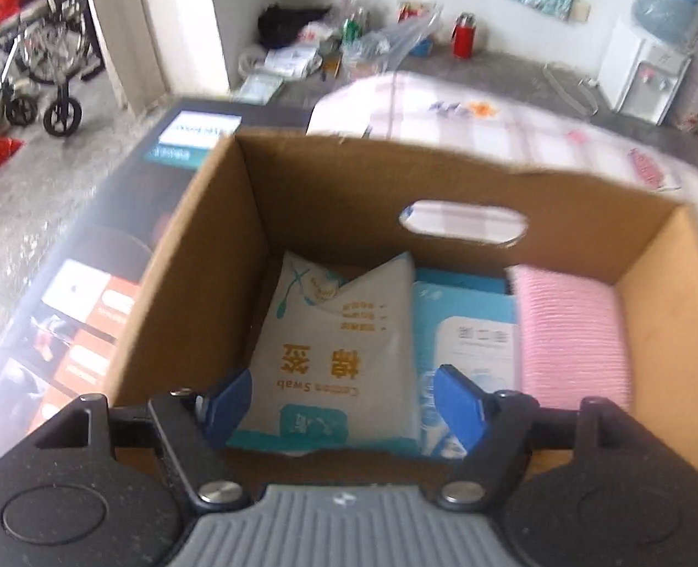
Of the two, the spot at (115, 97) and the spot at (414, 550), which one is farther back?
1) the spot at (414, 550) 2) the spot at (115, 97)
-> 2
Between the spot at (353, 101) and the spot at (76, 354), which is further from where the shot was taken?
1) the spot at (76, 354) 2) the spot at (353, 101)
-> 2
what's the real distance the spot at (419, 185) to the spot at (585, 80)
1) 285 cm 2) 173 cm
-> 2
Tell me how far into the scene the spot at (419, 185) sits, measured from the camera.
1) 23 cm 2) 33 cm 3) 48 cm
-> 1
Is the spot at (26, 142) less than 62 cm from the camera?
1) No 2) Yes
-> 1
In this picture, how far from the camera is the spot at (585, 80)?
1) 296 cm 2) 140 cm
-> 2
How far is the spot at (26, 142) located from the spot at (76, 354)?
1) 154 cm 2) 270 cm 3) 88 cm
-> 1
